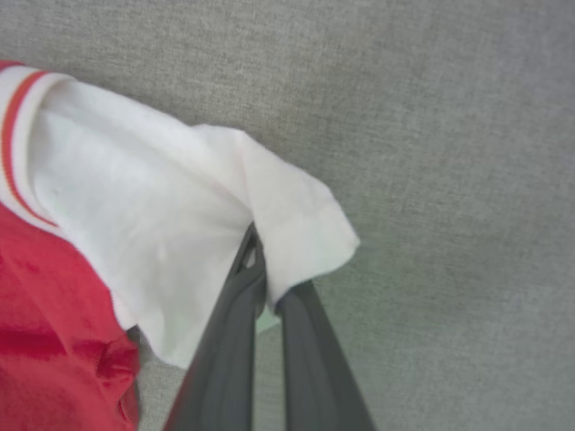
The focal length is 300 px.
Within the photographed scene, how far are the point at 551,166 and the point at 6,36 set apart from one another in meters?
0.235

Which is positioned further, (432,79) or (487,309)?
(487,309)

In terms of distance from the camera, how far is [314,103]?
0.383ft

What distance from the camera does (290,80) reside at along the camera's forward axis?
0.114 metres

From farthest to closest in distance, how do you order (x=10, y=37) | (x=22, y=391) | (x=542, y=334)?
(x=542, y=334), (x=22, y=391), (x=10, y=37)

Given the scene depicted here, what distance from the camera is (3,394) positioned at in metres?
0.121

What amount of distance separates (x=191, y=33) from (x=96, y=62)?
0.127 ft

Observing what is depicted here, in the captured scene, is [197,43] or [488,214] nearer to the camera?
[197,43]

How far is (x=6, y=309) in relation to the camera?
0.121m

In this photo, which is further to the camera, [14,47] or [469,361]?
[469,361]

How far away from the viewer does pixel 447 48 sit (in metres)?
0.119

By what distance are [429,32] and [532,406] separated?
202 mm

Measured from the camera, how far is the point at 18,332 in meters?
0.125

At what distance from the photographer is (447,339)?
0.147 m

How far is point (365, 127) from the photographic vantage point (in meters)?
0.121

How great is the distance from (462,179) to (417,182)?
0.066 feet

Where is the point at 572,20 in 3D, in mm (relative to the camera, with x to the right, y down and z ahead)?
(122, -83, 124)

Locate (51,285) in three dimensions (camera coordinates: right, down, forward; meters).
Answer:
(-0.100, 0.030, 0.113)

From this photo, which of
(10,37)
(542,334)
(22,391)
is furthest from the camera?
(542,334)

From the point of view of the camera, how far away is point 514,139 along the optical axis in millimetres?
130

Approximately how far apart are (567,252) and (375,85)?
12.4 centimetres

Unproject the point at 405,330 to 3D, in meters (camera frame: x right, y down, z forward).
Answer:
(0.056, 0.055, 0.143)
